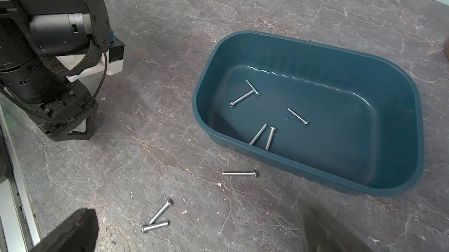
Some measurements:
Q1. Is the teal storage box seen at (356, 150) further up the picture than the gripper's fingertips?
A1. Yes

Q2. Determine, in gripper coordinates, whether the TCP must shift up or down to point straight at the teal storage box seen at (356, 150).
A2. Down

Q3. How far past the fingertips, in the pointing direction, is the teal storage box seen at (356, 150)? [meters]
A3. 0.170 m

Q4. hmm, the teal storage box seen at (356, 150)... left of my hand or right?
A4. Right

